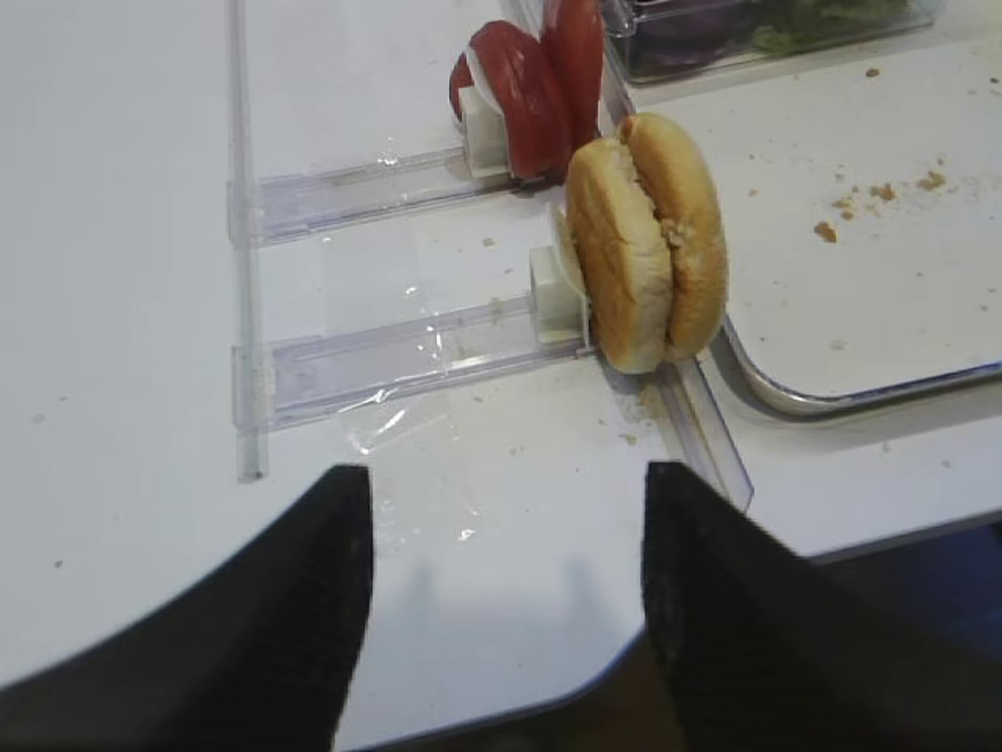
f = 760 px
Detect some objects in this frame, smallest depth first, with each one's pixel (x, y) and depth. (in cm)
- white plastic holder: [561, 303]; 30.0 cm
- red tomato slice: [573, 30]; 32.9 cm
- red tomato slice: [528, 91]; 33.7 cm
- white plastic holder: [484, 127]; 35.1 cm
- clear plastic container: [374, 270]; 35.8 cm
- metal tray: [861, 199]; 35.9 cm
- red tomato slice: [461, 77]; 36.9 cm

